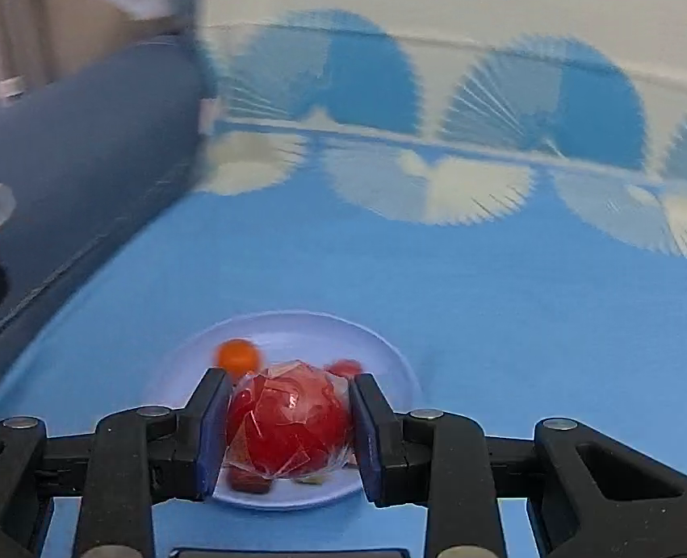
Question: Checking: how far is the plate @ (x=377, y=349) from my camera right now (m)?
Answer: 0.484 metres

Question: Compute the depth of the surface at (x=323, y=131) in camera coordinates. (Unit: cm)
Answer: 80.8 centimetres

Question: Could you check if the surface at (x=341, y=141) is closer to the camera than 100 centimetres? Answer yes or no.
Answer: Yes

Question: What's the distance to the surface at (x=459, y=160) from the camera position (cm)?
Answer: 77.3 centimetres

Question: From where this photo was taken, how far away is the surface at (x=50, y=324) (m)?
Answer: 0.496 metres

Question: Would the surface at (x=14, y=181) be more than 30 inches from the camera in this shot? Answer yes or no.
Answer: No

